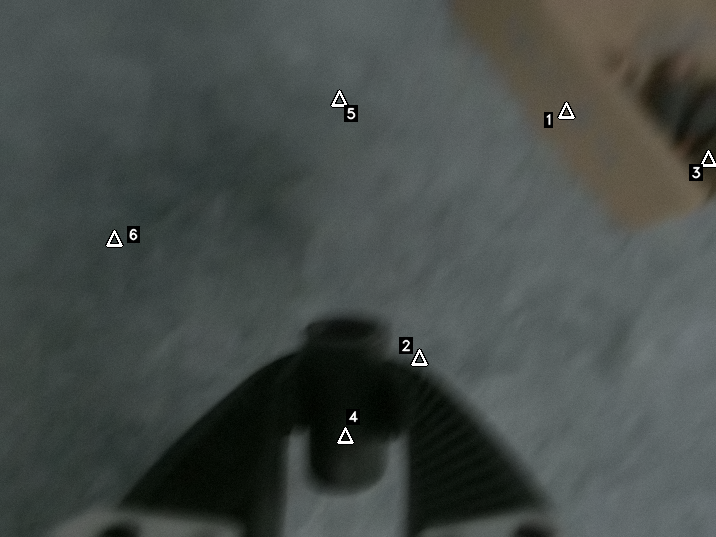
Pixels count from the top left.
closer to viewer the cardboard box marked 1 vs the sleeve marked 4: The sleeve.
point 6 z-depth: 21.7 centimetres.
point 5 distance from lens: 24.5 centimetres.
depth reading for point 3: 26.3 centimetres.
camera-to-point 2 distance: 22.8 centimetres.
